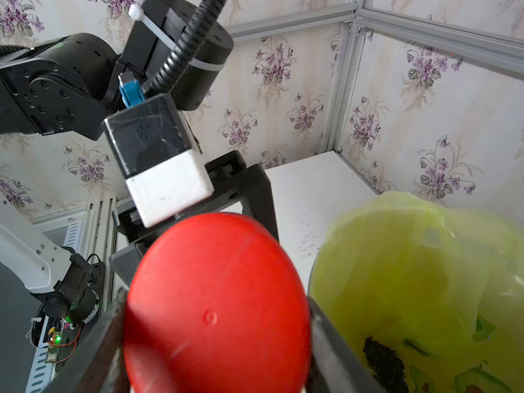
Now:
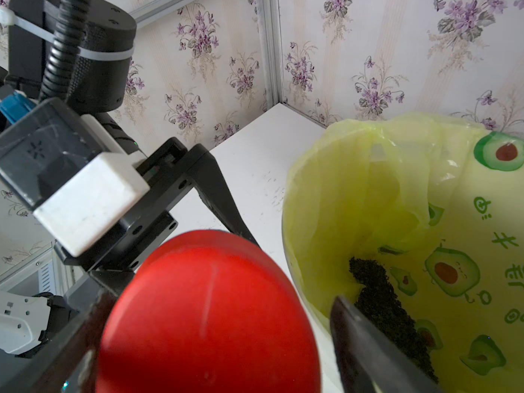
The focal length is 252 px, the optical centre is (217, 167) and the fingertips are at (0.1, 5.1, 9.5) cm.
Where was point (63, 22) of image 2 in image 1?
[188, 34]
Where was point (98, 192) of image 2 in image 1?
[179, 180]
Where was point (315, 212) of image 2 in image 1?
[346, 273]
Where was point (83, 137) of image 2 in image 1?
[180, 132]
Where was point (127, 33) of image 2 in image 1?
[224, 51]
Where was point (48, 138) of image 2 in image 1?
[155, 124]
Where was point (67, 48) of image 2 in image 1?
[183, 54]
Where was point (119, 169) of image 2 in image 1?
[199, 167]
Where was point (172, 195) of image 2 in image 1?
[221, 203]
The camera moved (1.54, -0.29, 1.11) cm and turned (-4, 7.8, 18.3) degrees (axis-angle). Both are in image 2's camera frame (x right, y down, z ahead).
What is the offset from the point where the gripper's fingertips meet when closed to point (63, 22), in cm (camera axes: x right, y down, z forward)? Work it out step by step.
Same point in image 1: (188, 34)
Lens distortion: small, but non-square pixels can throw off triangulation
Depth ~ 9.9 cm
Right of the camera ~ -6.1 cm
Down from the camera ~ -5.3 cm
Offset = (right, down, depth) - fingertips = (-6.1, -5.3, 9.9) - (0.1, 5.1, 9.5) = (-6.2, -10.4, 0.4) cm
Between the fingers? no
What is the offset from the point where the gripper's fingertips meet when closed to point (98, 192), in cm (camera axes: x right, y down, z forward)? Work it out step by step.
Same point in image 1: (179, 180)
Lens distortion: small
Without the rotation = (179, 180) rotated by (4, -7.8, -18.3) degrees = (147, 180)
Shift in x = 147 - 98 = 49 px
Pixels from centre = 147 - 217 = -70 px
Depth = (focal length * move right - pixels from centre * move ahead) / shift = (252 * 1.54 - (-70) * 1.11) / 49 = (388.08 - (-77.7)) / 49 = 465.78 / 49 = 9.5 cm
Right of the camera = (x - centre x) * depth / focal length = (98 - 217) * 9.5 / 252 = -4.5 cm
Down from the camera = (y - centre y) * depth / focal length = (192 - 167) * 9.5 / 252 = 0.9 cm
Offset = (right, down, depth) - fingertips = (-4.5, 0.9, 9.5) - (0.1, 5.1, 9.5) = (-4.6, -4.2, 0.0) cm
Between the fingers? no
